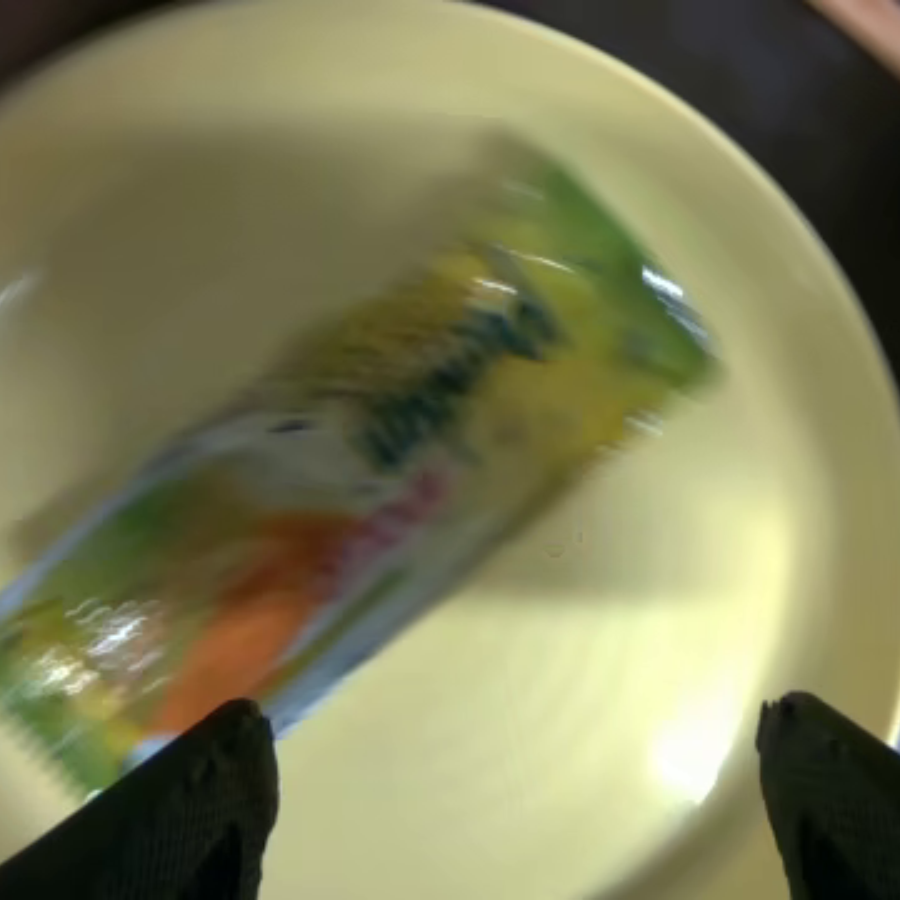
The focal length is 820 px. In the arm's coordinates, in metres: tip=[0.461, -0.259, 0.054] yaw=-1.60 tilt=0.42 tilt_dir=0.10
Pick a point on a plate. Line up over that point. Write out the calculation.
Plate: pixel (188, 191)
Going straight down, the gripper lands at: (520, 622)
Error right in the image ≈ -0.057 m
Error up in the image ≈ 0.076 m
Image right, in the arm's axes = (cos(yaw), sin(yaw)) = (cos(-1.60), sin(-1.60)) = (-0.029, -1.000)
Image up, in the arm's axes = (-sin(yaw), cos(yaw)) = (1.000, -0.029)
Move = error right · image right + error up · image up = -0.057 · (-0.029, -1.000) + 0.076 · (1.000, -0.029) = (0.078, 0.055) m
Target = tip + move = (0.461, -0.259) + (0.078, 0.055) = (0.539, -0.204) m
Length of the move = √(0.078² + 0.055²) = 0.095 m
Lined up before moving (within 0.02 m)? 0.095 ≥ 0.02, so no
